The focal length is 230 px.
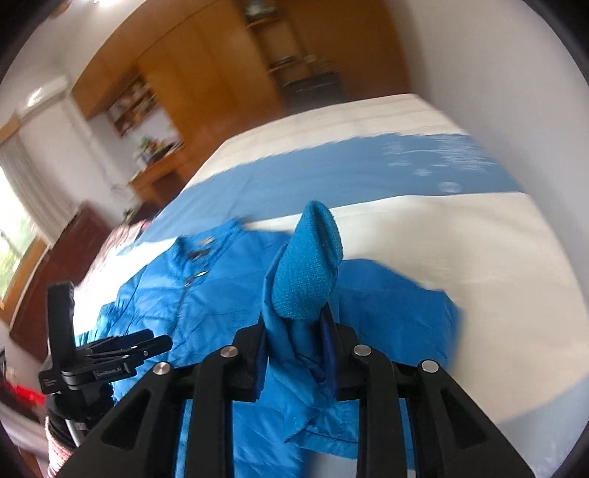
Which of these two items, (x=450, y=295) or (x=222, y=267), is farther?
(x=222, y=267)

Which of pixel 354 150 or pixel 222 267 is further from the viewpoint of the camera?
pixel 354 150

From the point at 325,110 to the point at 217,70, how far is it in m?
1.33

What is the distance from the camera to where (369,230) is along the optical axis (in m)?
0.28

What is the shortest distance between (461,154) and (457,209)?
18.4cm

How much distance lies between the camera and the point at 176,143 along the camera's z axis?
7.115ft

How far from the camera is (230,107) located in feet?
5.30

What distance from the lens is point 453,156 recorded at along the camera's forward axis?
1.070 ft

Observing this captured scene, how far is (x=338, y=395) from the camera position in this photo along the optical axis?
6.6cm

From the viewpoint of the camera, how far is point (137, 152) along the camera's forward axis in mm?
2214

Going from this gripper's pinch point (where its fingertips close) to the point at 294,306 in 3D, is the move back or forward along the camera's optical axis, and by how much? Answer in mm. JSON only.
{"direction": "back", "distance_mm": 28}

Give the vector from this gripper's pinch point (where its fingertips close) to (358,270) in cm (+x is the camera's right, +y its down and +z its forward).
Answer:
(6.7, -1.5, 10.6)

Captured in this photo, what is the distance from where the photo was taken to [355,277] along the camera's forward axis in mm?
229

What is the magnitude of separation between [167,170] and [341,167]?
2359 millimetres

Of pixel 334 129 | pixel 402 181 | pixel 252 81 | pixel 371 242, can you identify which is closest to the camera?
pixel 371 242

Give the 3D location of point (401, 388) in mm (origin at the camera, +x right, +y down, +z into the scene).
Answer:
(38, 50, 63)

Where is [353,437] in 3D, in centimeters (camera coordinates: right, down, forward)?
(4.4, 14.1, 12.2)

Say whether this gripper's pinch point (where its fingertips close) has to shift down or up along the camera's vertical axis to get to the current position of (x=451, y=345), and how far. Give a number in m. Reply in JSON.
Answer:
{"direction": "down", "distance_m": 0.049}

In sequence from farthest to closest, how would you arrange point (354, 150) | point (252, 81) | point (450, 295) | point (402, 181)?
point (252, 81) > point (354, 150) > point (402, 181) > point (450, 295)

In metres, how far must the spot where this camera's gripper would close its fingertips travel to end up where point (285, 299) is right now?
0.03

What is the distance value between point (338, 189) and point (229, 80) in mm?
1804

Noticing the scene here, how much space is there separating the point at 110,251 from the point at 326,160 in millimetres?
2057

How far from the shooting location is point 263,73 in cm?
139.1

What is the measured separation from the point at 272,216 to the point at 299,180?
107 millimetres

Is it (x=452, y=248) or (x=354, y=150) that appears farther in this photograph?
(x=354, y=150)

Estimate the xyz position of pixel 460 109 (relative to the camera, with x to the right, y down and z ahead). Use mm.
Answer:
(1089, -923, 955)

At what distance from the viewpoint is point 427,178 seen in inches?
12.22
